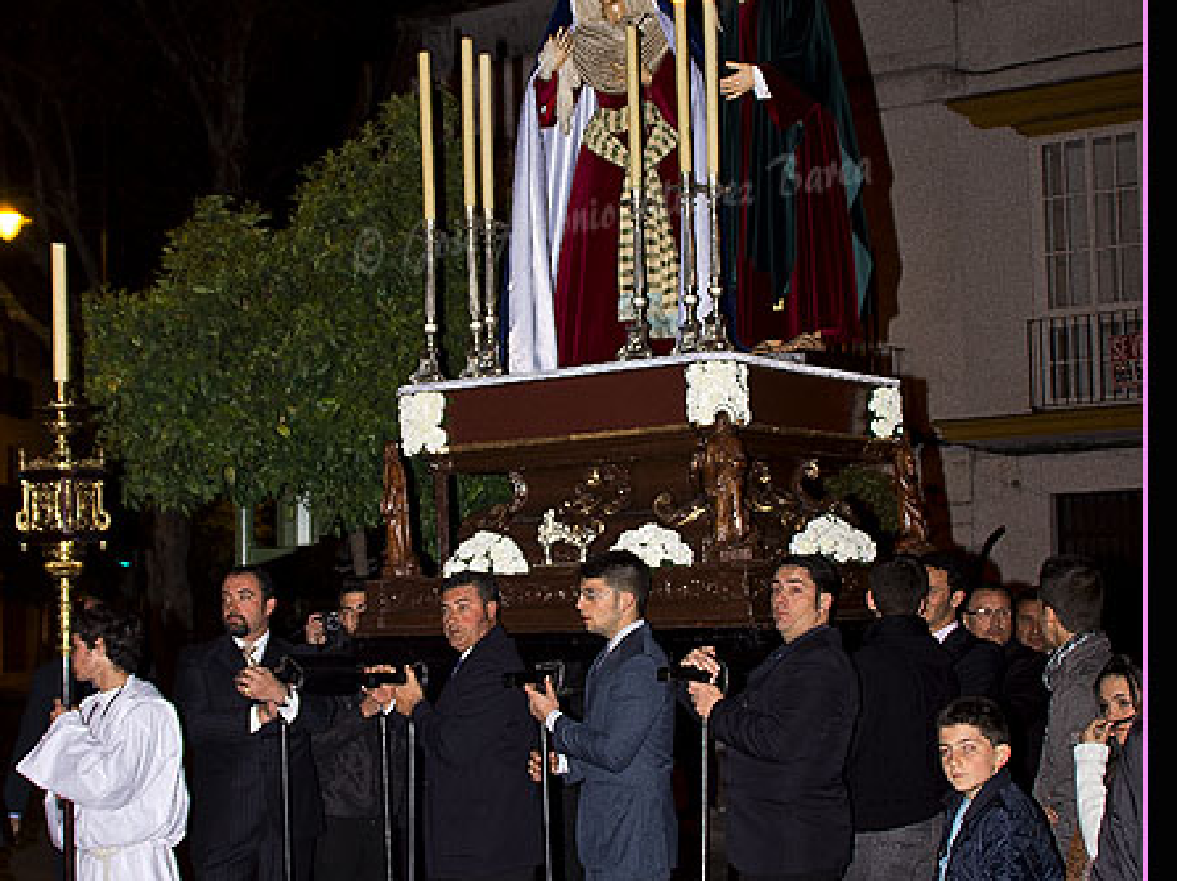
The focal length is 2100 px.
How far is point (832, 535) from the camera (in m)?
7.85
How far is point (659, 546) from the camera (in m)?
7.42
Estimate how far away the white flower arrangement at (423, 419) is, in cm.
825.8
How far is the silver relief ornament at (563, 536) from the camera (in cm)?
780.5
